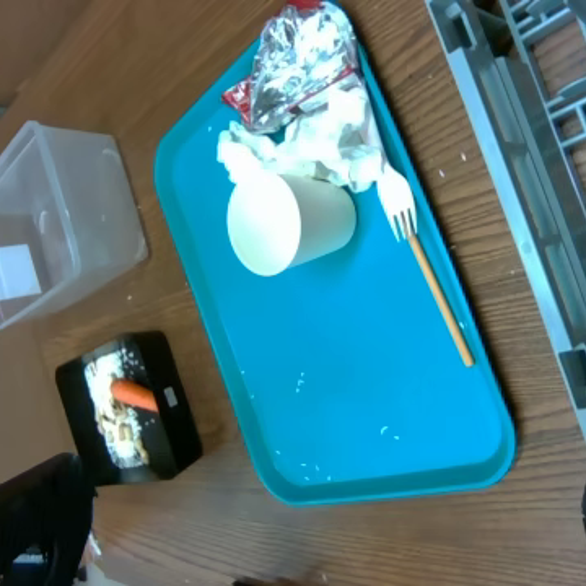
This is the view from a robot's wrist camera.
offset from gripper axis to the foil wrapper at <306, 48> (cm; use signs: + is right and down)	(-2.6, -7.3)
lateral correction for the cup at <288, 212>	left
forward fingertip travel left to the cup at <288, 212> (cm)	28.7
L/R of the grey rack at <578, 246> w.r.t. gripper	right
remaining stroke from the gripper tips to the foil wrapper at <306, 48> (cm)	36.8
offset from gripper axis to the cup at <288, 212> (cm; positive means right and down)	(-3.6, 3.2)
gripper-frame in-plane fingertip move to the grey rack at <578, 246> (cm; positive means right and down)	(13.4, 2.9)
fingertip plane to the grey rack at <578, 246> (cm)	20.7
